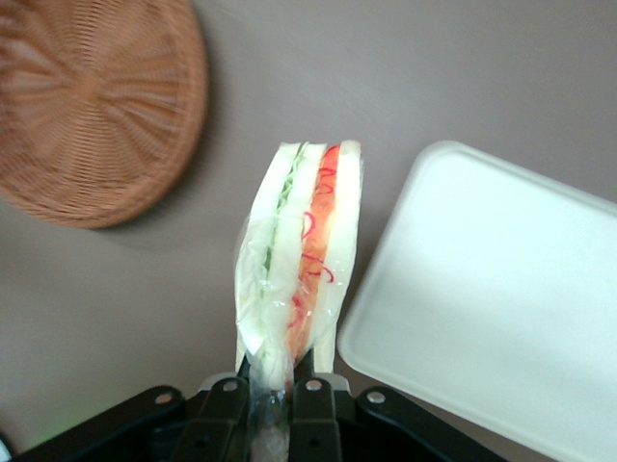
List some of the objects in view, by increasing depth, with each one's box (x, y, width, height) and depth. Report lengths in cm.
1. white plastic tray: [338, 142, 279, 320]; 39.5 cm
2. brown wicker basket: [0, 0, 206, 228]; 40.8 cm

